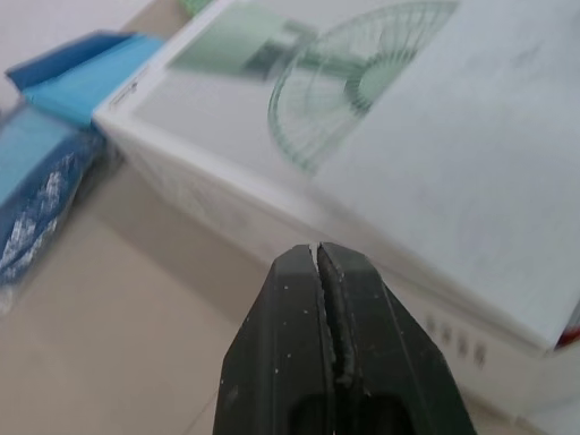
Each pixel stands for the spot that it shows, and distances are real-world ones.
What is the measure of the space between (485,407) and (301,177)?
0.126 m

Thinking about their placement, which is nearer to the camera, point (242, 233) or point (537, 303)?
point (537, 303)

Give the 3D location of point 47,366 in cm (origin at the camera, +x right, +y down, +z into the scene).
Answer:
(-15.0, 9.2, 27.0)

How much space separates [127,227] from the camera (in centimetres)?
31.8

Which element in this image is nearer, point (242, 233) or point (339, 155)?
point (339, 155)

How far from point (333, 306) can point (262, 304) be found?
0.038 ft

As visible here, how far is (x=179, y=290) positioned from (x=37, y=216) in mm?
114

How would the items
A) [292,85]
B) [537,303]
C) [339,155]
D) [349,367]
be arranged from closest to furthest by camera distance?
[349,367] < [537,303] < [339,155] < [292,85]

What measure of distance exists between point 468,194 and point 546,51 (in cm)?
7.4

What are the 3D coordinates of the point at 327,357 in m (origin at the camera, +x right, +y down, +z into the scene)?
(0.005, 0.020, 0.062)

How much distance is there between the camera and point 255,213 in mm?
196

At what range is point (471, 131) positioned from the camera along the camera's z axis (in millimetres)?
159

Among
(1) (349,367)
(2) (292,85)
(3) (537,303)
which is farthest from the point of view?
(2) (292,85)

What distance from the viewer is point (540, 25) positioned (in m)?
0.179

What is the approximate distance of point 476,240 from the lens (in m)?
0.136

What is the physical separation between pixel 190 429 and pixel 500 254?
6.77 inches

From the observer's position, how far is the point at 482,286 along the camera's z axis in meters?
0.128

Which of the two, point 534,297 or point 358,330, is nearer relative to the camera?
point 358,330

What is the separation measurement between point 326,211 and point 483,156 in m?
0.057

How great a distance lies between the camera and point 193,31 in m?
0.268

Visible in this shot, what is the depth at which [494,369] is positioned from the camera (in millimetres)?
155

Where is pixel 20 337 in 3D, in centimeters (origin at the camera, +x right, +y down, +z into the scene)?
(-17.8, 7.9, 29.1)

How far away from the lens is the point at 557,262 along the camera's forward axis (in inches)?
4.93
